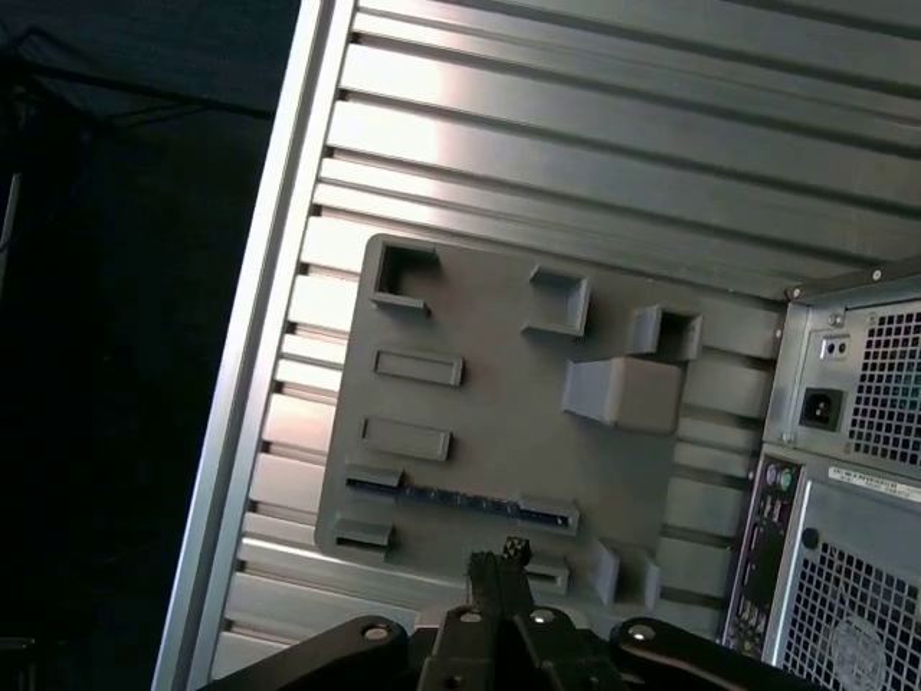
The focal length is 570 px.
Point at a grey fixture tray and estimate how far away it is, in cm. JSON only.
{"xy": [510, 395], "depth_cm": 36.5}
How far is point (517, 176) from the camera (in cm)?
37.7
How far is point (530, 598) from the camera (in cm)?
13.7
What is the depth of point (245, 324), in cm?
37.5
